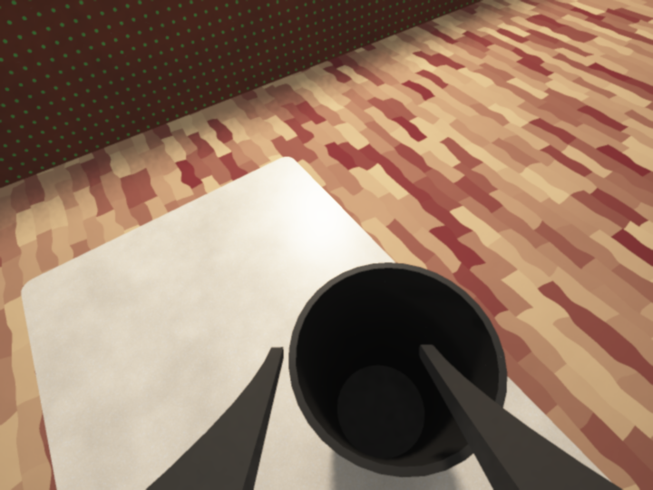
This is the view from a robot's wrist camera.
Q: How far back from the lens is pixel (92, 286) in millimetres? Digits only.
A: 300
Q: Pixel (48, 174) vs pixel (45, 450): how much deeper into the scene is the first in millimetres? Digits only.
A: 158
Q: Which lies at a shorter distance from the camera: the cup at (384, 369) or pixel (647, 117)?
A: cup at (384, 369)
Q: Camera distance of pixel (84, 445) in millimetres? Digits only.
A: 230
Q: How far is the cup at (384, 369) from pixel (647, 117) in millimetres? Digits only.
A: 391
